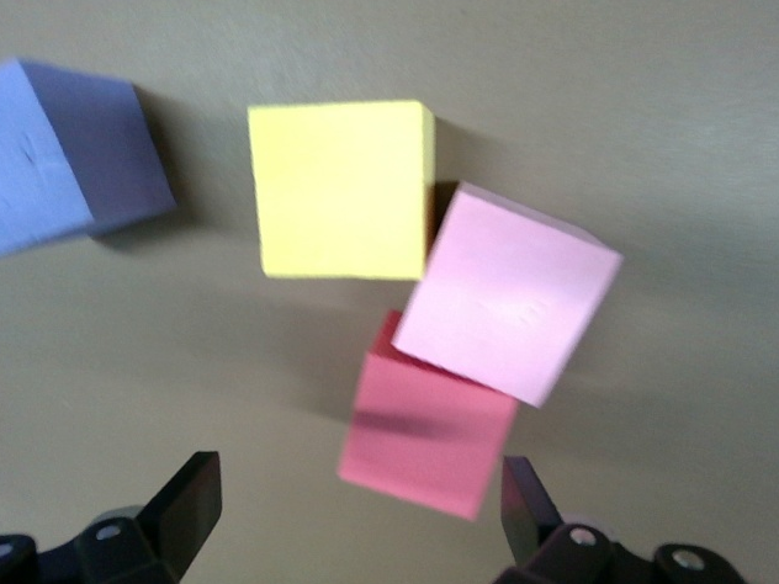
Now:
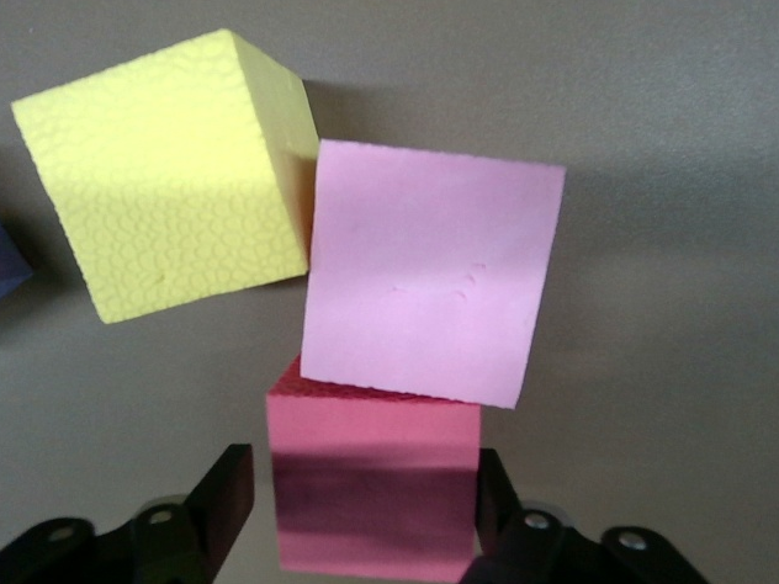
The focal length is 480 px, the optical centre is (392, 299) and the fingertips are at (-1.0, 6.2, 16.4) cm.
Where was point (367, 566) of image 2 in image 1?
[402, 488]
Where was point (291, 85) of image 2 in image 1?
[433, 128]
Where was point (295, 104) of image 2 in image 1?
[433, 142]
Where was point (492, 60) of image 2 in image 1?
[585, 135]
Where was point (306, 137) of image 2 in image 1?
[432, 167]
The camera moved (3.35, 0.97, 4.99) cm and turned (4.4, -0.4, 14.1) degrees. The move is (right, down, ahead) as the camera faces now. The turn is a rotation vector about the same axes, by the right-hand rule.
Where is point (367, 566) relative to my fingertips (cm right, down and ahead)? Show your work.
Same point in image 1: (402, 488)
Lens distortion: small
Corrected for the turn = (402, 488) rotated by (-4.4, 0.4, -14.1) degrees = (458, 523)
Parallax in x = 458 - 367 = 91 px
Pixels from centre = 458 - 392 = 66 px
Depth = (focal length * move right - pixels from centre * move ahead) / parallax = (480 * 3.35 - 66 * 4.99) / 91 = (1608 - 329.34) / 91 = 1278.66 / 91 = 14.1 cm
Right of the camera = (x - centre x) * depth / focal length = (367 - 392) * 14.1 / 480 = -0.7 cm
Down from the camera = (y - centre y) * depth / focal length = (566 - 299) * 14.1 / 480 = 7.8 cm
Offset = (right, down, depth) - fingertips = (-0.7, 7.8, 14.1) - (-1.0, 6.2, 16.4) = (0.3, 1.6, -2.3) cm
Would the fingertips close on that exact spot? maybe
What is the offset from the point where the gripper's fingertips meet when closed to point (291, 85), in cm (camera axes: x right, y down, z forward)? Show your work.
Same point in image 1: (433, 128)
Lens distortion: small
Corrected for the turn = (433, 128) rotated by (-4.4, 0.4, -14.1) degrees = (398, 163)
Parallax in x = 398 - 291 = 107 px
Pixels from centre = 398 - 392 = 6 px
Depth = (focal length * move right - pixels from centre * move ahead) / parallax = (480 * 3.35 - 6 * 4.99) / 107 = (1608 - 29.94) / 107 = 1578.06 / 107 = 14.7 cm
Right of the camera = (x - centre x) * depth / focal length = (291 - 392) * 14.7 / 480 = -3.1 cm
Down from the camera = (y - centre y) * depth / focal length = (85 - 299) * 14.7 / 480 = -6.6 cm
Offset = (right, down, depth) - fingertips = (-3.1, -6.6, 14.7) - (-1.0, 6.2, 16.4) = (-2.1, -12.8, -1.7) cm
Would the fingertips close on that exact spot? no
